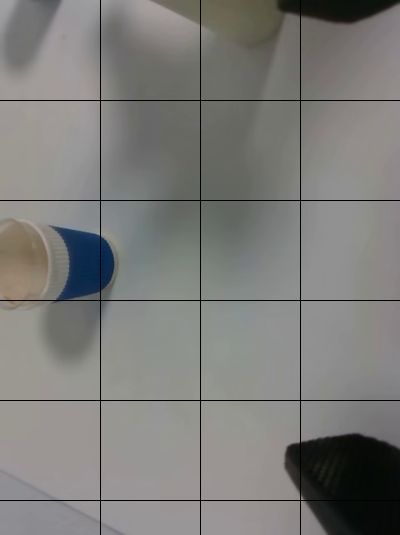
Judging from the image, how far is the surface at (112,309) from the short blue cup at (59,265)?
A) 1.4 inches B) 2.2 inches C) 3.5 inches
C) 3.5 inches
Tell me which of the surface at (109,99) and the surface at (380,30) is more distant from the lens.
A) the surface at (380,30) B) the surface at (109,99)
B) the surface at (109,99)
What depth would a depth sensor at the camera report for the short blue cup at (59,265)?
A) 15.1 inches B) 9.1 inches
A) 15.1 inches
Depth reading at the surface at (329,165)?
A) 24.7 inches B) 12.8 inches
B) 12.8 inches
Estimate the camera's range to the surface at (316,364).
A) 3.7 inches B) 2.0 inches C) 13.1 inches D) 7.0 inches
C) 13.1 inches
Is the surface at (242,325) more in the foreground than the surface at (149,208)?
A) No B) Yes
B) Yes
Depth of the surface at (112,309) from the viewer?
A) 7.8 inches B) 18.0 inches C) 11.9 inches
B) 18.0 inches
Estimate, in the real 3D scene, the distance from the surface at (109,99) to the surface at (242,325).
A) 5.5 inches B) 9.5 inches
B) 9.5 inches
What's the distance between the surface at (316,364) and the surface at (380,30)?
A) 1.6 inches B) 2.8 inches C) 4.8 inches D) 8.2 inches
D) 8.2 inches
